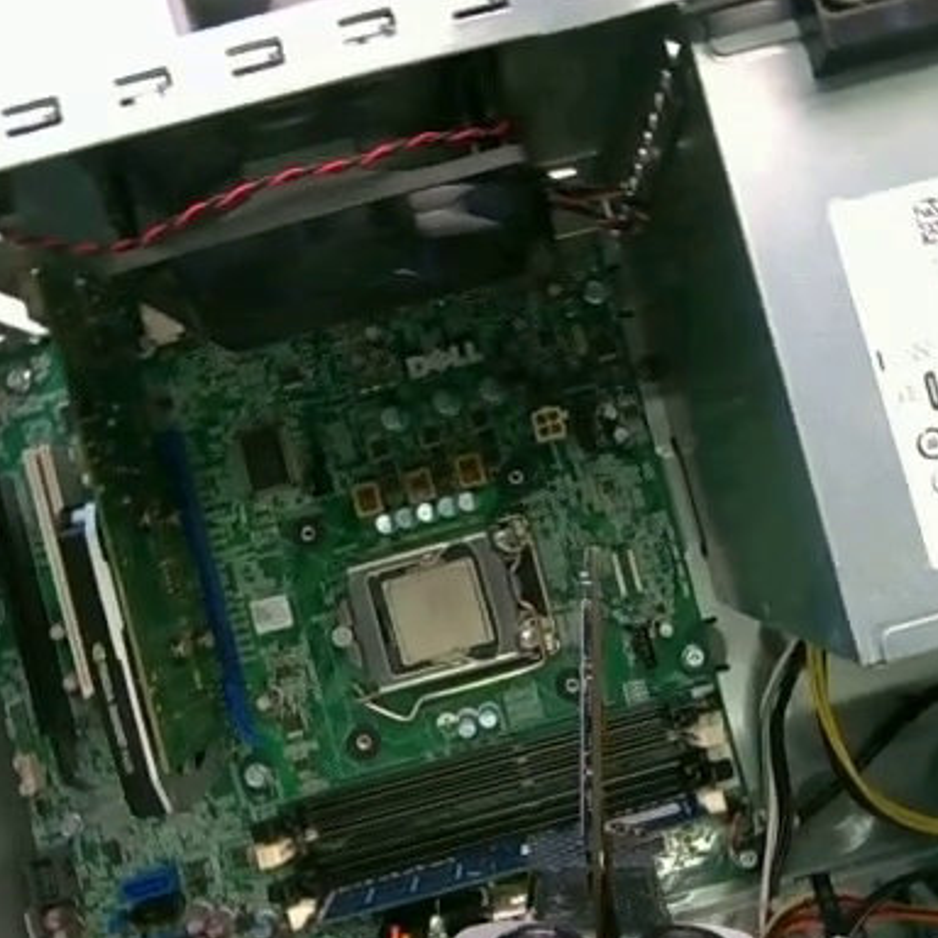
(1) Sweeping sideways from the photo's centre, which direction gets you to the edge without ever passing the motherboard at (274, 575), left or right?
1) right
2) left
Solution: 1)
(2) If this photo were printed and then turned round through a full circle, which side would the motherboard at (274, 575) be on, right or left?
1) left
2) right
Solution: 1)
